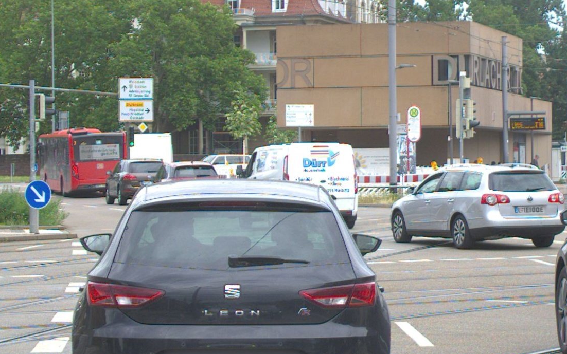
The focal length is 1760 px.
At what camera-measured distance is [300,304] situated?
8.74 metres

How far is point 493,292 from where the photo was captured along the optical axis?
20.3 m

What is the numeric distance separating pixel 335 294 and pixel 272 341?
388 millimetres

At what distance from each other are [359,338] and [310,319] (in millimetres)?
274

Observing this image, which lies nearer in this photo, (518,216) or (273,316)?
(273,316)

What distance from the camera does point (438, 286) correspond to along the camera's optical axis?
2144 centimetres

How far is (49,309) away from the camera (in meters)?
18.7

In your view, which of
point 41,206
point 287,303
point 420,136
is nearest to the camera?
point 287,303

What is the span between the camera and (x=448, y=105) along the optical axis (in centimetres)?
7883

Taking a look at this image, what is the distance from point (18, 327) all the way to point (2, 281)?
6.35 metres

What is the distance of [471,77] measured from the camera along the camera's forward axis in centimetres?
7865

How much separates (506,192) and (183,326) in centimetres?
2168

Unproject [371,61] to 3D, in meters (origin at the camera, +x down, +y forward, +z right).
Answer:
(-5.23, 79.89, 4.01)

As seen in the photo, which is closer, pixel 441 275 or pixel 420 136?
pixel 441 275

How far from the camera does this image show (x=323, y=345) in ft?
28.5

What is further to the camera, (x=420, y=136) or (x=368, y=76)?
(x=368, y=76)

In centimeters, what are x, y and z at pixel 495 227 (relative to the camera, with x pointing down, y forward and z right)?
(86, 3021, 365)

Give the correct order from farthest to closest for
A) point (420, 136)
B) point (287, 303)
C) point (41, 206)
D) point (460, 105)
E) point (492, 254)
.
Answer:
point (460, 105), point (420, 136), point (41, 206), point (492, 254), point (287, 303)

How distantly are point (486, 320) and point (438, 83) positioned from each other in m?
62.6

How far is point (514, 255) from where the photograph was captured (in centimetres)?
2836

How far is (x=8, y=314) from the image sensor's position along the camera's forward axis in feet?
58.2

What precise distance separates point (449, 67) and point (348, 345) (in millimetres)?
70614

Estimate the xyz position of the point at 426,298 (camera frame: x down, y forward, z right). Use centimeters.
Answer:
(135, 1965, 159)
